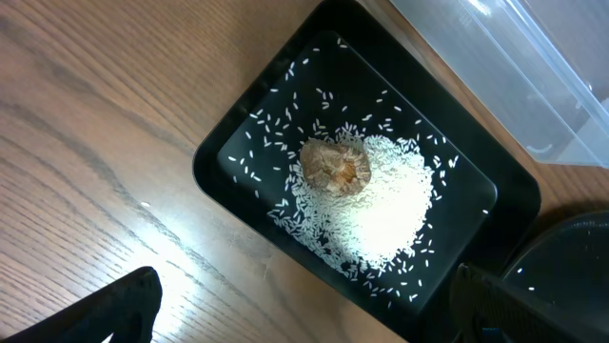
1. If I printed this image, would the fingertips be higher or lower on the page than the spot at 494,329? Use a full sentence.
In the image, the fingertips appear higher than the spot at 494,329.
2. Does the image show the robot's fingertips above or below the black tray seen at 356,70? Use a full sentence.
The robot's fingertips appear below the black tray seen at 356,70 in the image.
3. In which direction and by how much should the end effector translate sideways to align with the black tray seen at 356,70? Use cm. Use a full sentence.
With respect to the gripper tips, the lateral displacement of the black tray seen at 356,70 is 4.6 cm right.
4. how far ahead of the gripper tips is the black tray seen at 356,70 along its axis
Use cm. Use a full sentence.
In the gripper's forward direction, the gap from the tips to the black tray seen at 356,70 measures 22.4 cm.
